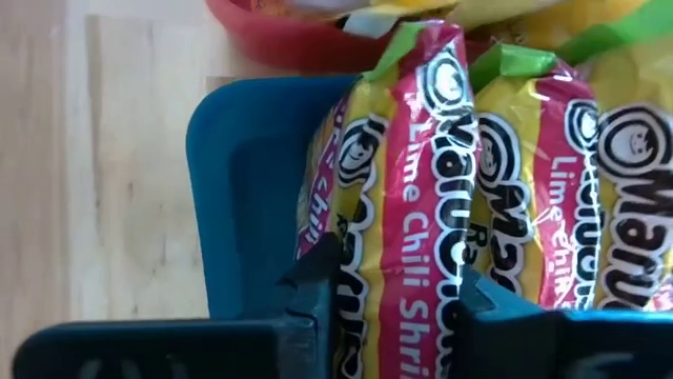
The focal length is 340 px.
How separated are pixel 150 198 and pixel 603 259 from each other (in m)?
0.17

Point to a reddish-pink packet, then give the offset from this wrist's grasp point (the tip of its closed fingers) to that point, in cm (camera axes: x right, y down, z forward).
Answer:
(405, 200), offset (0.3, -1.6, -3.5)

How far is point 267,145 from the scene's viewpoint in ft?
0.54

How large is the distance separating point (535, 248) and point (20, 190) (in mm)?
192

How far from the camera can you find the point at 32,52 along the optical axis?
137 millimetres

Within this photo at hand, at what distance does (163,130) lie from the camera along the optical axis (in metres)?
0.15

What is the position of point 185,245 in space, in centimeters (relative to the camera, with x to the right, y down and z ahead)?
(-7.4, 2.6, 16.0)

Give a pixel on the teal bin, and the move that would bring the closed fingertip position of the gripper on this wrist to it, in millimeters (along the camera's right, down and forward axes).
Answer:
[242,190], offset (-58, -19, 53)

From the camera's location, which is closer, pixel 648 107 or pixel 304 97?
pixel 648 107

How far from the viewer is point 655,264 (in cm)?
9.8

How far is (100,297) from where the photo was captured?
0.15 metres

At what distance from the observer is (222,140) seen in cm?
15.5

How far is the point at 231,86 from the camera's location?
15.4 cm

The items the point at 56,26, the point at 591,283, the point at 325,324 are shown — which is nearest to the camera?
the point at 325,324

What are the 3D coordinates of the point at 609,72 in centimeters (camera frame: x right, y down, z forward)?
(8.2, -3.7, 10.4)

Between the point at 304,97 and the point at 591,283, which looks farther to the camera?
the point at 304,97

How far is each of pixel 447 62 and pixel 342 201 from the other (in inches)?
1.63

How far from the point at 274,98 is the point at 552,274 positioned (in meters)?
0.13

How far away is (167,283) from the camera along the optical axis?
159 millimetres
